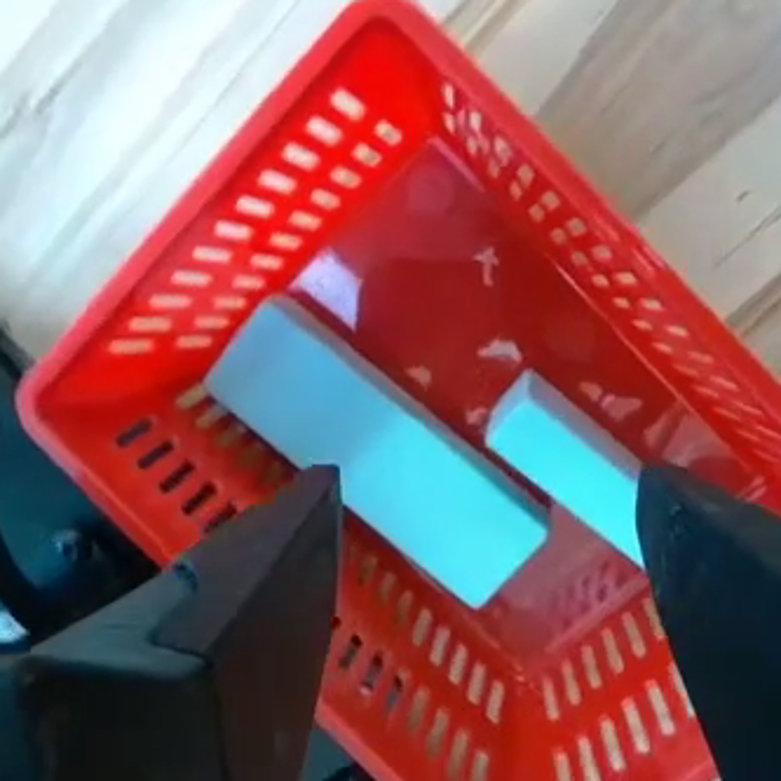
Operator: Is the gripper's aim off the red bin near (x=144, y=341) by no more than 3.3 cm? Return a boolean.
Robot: false
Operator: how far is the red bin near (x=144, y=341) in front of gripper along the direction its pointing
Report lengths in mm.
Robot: Approx. 62 mm.
